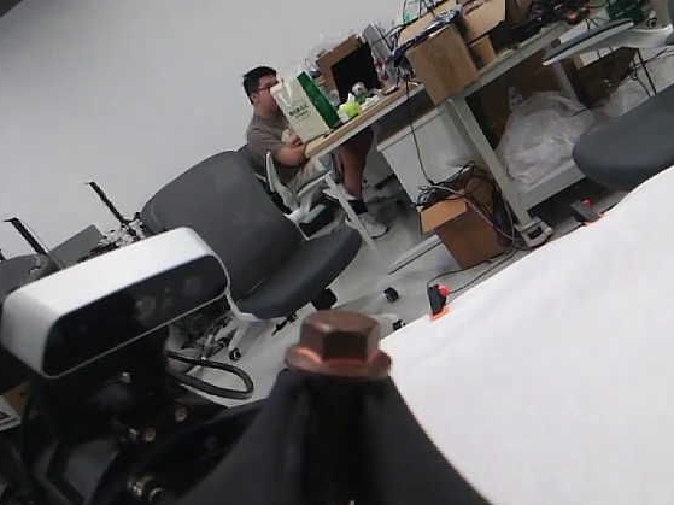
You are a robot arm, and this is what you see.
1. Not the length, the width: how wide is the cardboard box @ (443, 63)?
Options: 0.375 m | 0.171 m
0.171 m
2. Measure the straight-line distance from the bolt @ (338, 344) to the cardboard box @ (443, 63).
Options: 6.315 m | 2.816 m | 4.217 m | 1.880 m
1.880 m
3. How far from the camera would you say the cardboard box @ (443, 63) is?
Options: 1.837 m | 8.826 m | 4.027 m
1.837 m
